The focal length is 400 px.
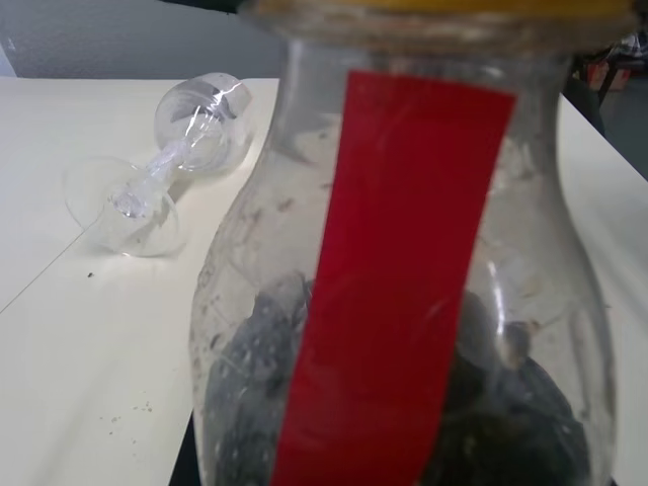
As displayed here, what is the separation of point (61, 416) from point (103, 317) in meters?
0.060

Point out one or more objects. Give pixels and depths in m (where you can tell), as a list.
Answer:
- red label strip (395, 273): 0.103 m
- wine glass (166, 166)
- dark drink (506, 405): 0.076 m

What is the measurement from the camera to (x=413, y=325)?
95mm

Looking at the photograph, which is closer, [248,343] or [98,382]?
[248,343]

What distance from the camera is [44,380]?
0.191 meters

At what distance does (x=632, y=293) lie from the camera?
231 mm

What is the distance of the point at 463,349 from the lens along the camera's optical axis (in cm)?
10.7

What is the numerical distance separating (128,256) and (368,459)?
0.236 metres

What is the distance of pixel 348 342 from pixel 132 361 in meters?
0.153

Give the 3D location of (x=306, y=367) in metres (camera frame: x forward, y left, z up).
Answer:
(0.088, 0.004, -0.027)

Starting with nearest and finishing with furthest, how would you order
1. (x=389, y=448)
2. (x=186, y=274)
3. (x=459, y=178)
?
(x=389, y=448)
(x=459, y=178)
(x=186, y=274)

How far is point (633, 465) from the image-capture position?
6.10 inches

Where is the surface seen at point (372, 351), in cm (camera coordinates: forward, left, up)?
(9.0, -1.1, -2.4)

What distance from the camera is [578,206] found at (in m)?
0.297

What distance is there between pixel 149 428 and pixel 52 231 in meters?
0.189

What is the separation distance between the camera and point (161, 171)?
286 mm

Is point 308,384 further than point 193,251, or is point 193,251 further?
point 193,251

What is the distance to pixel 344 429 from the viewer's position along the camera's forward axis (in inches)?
3.05
